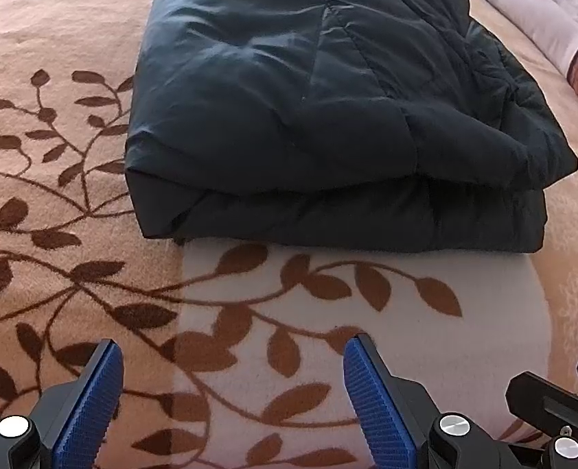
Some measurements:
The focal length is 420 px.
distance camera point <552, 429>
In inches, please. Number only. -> 4.7
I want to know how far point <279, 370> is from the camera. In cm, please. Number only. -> 20.2
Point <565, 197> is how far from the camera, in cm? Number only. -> 35.0
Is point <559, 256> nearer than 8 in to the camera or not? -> no
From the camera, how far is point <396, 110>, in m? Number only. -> 0.177
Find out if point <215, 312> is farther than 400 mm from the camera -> no
